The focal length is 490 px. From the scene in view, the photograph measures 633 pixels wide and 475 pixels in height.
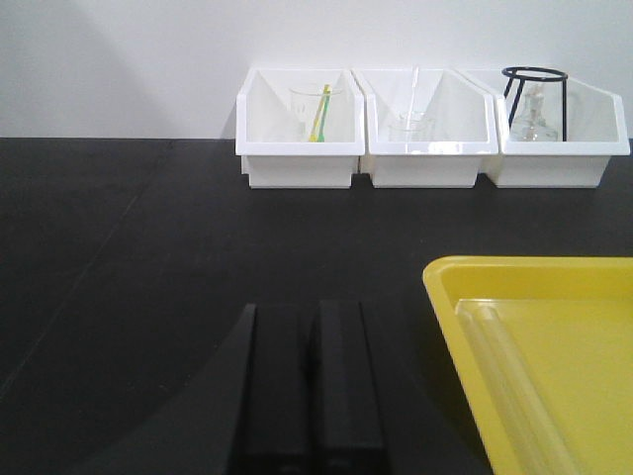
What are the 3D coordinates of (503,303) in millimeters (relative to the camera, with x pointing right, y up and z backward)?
(165, -72, -409)

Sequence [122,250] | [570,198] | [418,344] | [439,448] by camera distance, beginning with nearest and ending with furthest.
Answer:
[439,448] → [418,344] → [122,250] → [570,198]

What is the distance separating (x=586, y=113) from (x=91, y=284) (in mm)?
635

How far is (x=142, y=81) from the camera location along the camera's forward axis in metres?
0.760

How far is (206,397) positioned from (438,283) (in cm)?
32.8

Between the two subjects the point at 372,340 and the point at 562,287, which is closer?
the point at 372,340

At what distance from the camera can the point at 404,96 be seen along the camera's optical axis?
773 mm

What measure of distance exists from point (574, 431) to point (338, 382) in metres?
0.284

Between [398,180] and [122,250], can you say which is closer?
[122,250]

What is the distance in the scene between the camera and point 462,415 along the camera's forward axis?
30.4 centimetres

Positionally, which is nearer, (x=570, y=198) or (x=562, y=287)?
(x=562, y=287)

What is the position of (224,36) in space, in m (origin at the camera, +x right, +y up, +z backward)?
(-0.122, 0.270, -0.733)

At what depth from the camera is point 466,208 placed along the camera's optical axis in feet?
1.891

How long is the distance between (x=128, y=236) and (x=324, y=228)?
0.677ft

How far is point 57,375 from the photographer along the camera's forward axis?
0.334 metres

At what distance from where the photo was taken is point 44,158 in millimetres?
707

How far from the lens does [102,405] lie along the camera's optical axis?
31.2 centimetres

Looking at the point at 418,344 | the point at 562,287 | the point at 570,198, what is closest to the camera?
the point at 418,344

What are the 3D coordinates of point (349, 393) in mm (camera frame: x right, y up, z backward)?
(7, -29, -82)

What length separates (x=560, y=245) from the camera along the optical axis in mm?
498

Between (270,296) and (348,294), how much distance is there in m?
0.067

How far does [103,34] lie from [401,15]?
1.449ft

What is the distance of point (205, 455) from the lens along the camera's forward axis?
63mm
